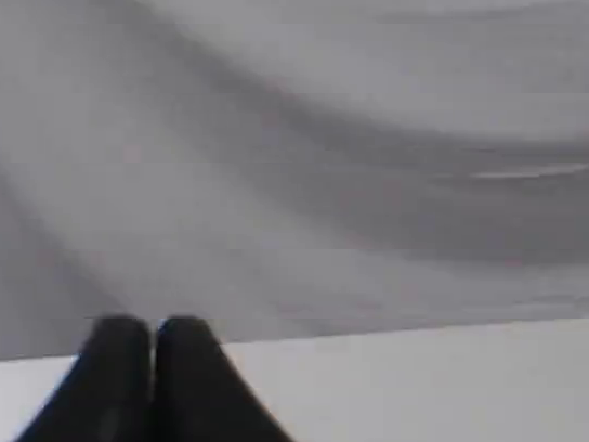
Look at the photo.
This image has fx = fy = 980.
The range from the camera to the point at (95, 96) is 45.6 inches.
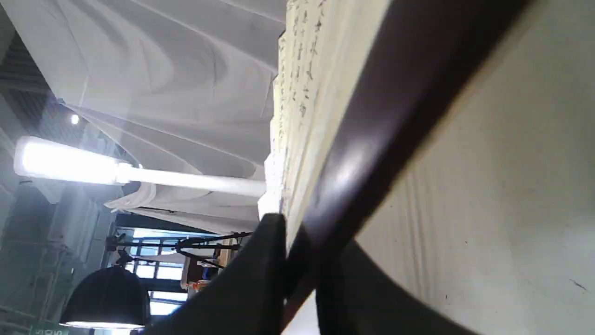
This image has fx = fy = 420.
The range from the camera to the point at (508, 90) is 10.5 inches.
